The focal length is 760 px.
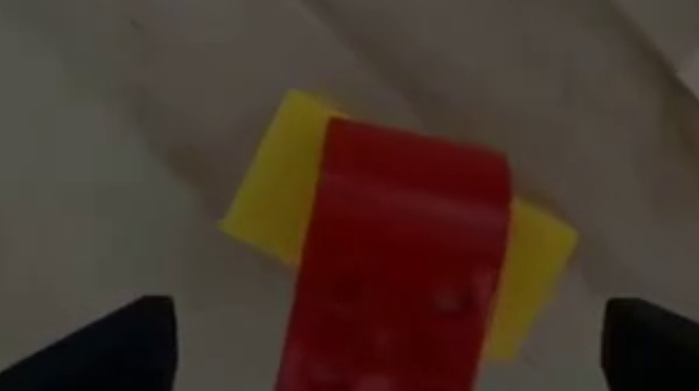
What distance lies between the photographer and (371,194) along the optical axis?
0.12 m

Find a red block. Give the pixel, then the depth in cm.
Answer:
(392,275), 11.7 cm

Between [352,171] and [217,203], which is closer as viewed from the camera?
[352,171]

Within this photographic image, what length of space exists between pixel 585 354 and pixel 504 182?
0.236 ft

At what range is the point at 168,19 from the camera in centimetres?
16.2

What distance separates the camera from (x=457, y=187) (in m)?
0.12

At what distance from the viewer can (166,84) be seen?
16.4 cm

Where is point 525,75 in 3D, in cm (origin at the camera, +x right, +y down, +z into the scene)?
(3.8, -2.6, 16.5)

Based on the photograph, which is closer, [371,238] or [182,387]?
[371,238]

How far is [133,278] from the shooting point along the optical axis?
0.562 ft

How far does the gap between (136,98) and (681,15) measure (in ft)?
0.39

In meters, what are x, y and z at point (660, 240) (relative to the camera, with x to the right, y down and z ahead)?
(0.069, 0.010, 0.171)

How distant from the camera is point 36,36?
0.531 ft

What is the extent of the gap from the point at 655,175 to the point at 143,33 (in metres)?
0.12

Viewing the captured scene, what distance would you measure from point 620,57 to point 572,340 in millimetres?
65

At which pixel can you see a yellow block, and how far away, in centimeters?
[269,192], 13.7 centimeters

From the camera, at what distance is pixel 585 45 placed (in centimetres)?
16.4

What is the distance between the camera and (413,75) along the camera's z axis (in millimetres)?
164
